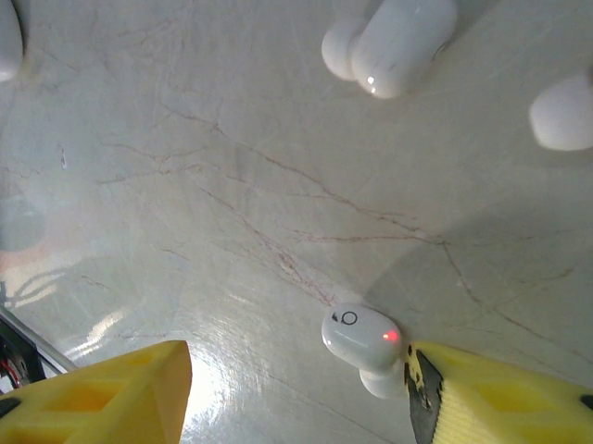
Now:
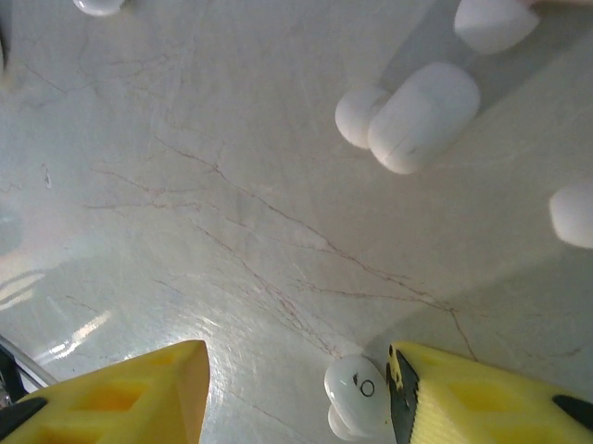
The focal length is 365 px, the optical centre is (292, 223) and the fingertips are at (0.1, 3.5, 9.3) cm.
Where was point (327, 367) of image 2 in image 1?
[325, 316]
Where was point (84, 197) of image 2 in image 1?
[97, 173]
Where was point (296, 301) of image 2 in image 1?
[295, 253]
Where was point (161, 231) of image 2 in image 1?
[167, 198]
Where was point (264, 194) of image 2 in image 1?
[261, 146]
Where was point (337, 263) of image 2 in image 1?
[332, 208]
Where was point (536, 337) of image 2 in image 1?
[527, 261]
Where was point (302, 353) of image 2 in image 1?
[302, 307]
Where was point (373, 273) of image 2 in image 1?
[367, 214]
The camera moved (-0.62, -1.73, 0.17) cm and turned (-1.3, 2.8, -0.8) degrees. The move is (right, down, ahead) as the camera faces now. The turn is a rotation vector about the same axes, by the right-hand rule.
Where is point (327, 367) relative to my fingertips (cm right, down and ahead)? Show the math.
Match in image 1: (325, 316)
Lens distortion: small
Without the rotation = (325, 316) rotated by (1.3, -2.8, 0.8) degrees = (306, 307)
Disparity in y = 307 - 367 = -60 px
Pixels from centre = 307 - 223 = 84 px
Depth = (focal length * move down - pixels from centre * move ahead) / disparity = (365 * (-1.73) - 84 * 0.17) / (-60) = (-631.45 - 14.28) / (-60) = -645.73 / (-60) = 10.8 cm
Right of the camera = (x - centre x) * depth / focal length = (327 - 292) * 10.8 / 365 = 1.0 cm
Down from the camera = (y - centre y) * depth / focal length = (367 - 223) * 10.8 / 365 = 4.3 cm
Offset = (right, down, depth) - fingertips = (1.0, 4.3, 10.8) - (0.1, 3.5, 9.3) = (0.9, 0.8, 1.5) cm
If I closed now, would that point be between the fingertips? maybe
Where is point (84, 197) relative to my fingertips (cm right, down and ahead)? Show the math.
Match in image 1: (97, 173)
Lens distortion: small
Without the rotation = (97, 173) rotated by (1.3, -2.8, 0.8) degrees = (74, 160)
Disparity in y = 160 - 197 = -37 px
Pixels from centre = 160 - 223 = -63 px
Depth = (focal length * move down - pixels from centre * move ahead) / disparity = (365 * (-1.73) - (-63) * 0.17) / (-37) = (-631.45 - (-10.71)) / (-37) = -620.74 / (-37) = 16.8 cm
Right of the camera = (x - centre x) * depth / focal length = (84 - 292) * 16.8 / 365 = -9.6 cm
Down from the camera = (y - centre y) * depth / focal length = (197 - 223) * 16.8 / 365 = -1.2 cm
Offset = (right, down, depth) - fingertips = (-9.6, -1.2, 16.8) - (0.1, 3.5, 9.3) = (-9.7, -4.7, 7.5) cm
If I closed now, would that point be between the fingertips? no
